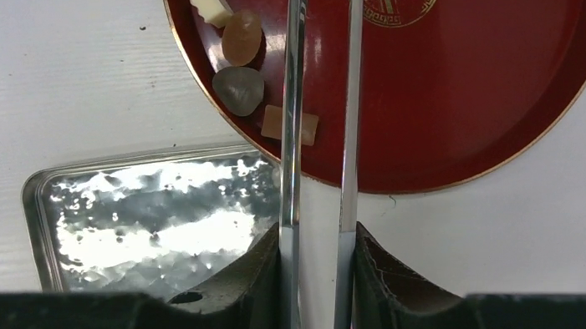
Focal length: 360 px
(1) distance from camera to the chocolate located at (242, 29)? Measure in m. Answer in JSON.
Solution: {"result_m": 0.233}
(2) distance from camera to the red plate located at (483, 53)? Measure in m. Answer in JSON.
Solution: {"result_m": 0.260}
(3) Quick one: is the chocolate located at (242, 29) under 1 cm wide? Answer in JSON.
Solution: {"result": false}
